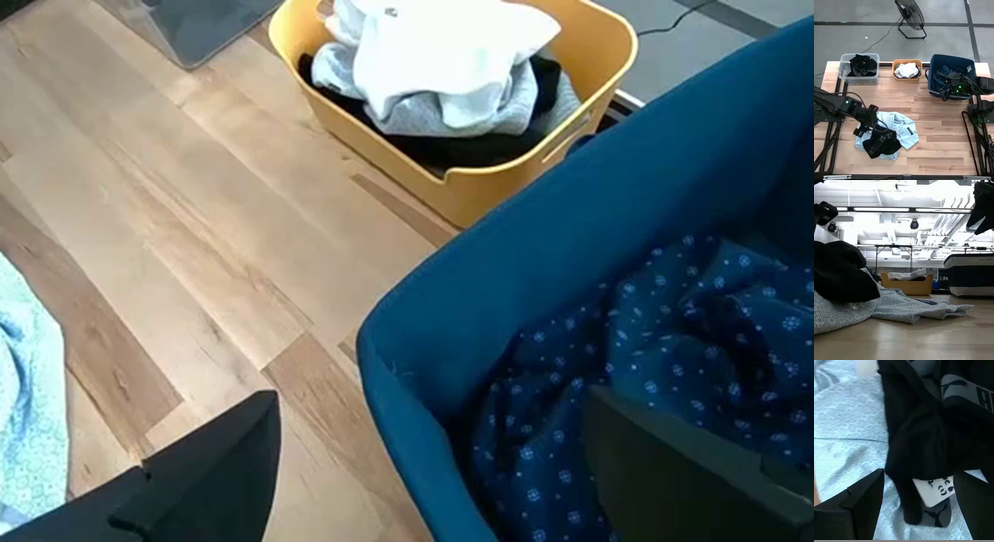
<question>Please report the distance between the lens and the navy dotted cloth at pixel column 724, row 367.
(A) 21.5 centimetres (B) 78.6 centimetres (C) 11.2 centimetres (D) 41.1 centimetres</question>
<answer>A</answer>
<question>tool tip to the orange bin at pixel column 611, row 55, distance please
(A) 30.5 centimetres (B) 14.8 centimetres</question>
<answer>A</answer>
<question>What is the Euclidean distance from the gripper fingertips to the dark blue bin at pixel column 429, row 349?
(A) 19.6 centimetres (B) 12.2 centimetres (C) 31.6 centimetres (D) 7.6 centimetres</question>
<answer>B</answer>
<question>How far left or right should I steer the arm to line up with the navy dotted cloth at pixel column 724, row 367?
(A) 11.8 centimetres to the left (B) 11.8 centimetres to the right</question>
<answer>B</answer>
